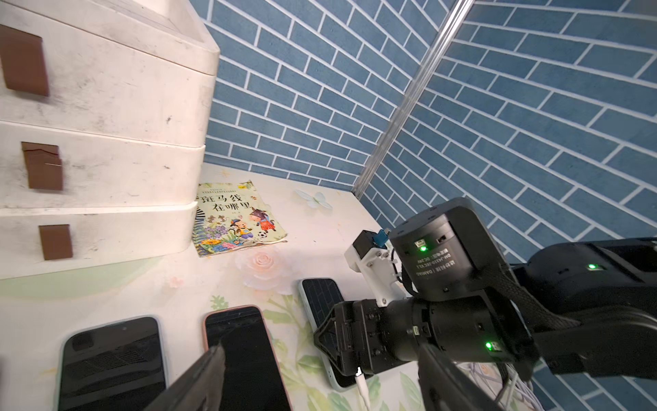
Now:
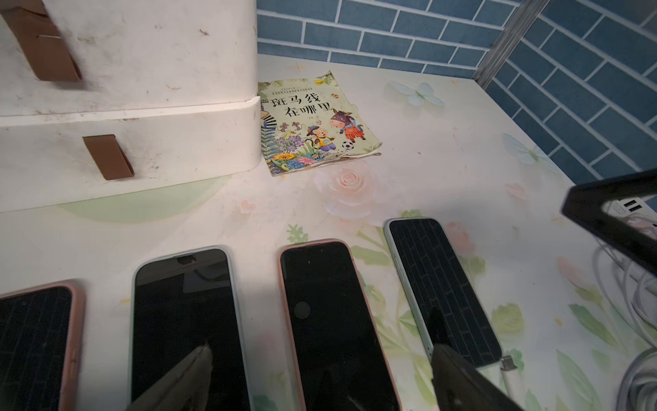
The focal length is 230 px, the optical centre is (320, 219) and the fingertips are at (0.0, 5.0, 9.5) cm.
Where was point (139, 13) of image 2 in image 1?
[125, 155]
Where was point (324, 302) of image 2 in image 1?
[240, 353]
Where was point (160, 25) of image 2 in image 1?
[137, 162]
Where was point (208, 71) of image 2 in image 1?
[163, 187]
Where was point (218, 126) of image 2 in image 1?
[161, 220]
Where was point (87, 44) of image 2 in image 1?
[77, 168]
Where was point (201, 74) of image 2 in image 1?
[156, 188]
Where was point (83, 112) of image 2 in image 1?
[47, 207]
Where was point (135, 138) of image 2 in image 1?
[87, 227]
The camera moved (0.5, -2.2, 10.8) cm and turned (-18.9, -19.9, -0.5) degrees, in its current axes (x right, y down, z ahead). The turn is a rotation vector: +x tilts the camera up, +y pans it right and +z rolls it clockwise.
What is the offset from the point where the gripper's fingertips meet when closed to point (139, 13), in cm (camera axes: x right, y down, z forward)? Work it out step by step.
In image 1: (125, 155)
Lens distortion: small
With the camera's turn undone = (125, 155) rotated by (18.9, 19.9, 0.5) degrees = (219, 84)
Disparity in x = 219 − 139 = 80 px
Pixels from centre = 219 − 320 = -101 px
Depth = (focal length × move right − pixels from centre × move ahead) / disparity = (230 × 0.5 − (-101) × 10.8) / 80 = (115 − (-1090.8)) / 80 = 1205.8 / 80 = 15.1 cm
Right of the camera ≈ -11.9 cm
Down from the camera ≈ -12.7 cm
From the fingertips = (right, down, depth) − fingertips = (-11.9, -12.7, 15.1) − (0.0, 5.0, 9.5) = (-11.9, -17.7, 5.6) cm
Between the fingers? no
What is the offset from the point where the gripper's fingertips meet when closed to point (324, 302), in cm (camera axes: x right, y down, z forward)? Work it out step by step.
In image 1: (240, 353)
Lens distortion: small, but non-square pixels can throw off triangulation
Depth ≈ 20.3 cm
Right of the camera ≈ 0.3 cm
Down from the camera ≈ 6.7 cm
From the fingertips = (right, down, depth) − fingertips = (0.3, 6.7, 20.3) − (0.0, 5.0, 9.5) = (0.3, 1.7, 10.8) cm
Between the fingers? no
